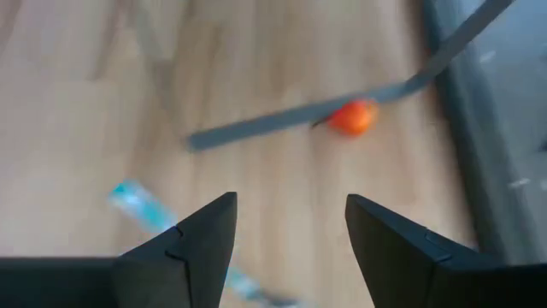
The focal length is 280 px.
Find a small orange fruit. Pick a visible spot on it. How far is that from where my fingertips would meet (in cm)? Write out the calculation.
Where the fingertips would meet: at (298, 202), depth ≈ 10.9 cm
Small orange fruit: at (352, 119), depth ≈ 22.6 cm
Forward = object depth - fingertip depth = 22.6 - 10.9 = 11.7 cm
Right of the fingertips ≈ 5.6 cm
Down from the fingertips ≈ -4.8 cm
Straight-line distance = √(forward² + right² + down²) = √(11.7² + 5.6² + (-4.8)²) = 13.8 cm
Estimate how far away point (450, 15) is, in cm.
29.3
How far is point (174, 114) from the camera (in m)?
0.23
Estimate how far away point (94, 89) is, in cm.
22.2
